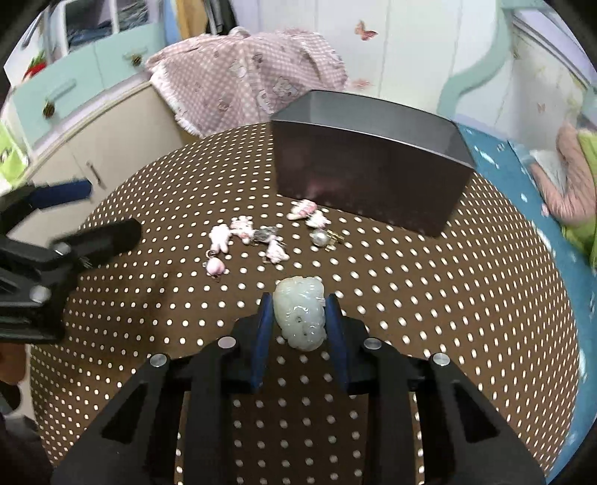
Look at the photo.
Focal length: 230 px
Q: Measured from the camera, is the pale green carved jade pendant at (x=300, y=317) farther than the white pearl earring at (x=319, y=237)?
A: no
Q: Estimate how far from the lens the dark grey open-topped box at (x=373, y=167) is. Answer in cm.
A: 13.5 cm
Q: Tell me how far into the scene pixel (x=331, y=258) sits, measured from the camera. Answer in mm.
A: 153 mm
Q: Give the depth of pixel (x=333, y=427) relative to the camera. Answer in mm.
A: 88 mm
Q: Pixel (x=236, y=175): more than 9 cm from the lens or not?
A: yes
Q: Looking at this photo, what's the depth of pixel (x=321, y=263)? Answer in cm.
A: 15.0 cm
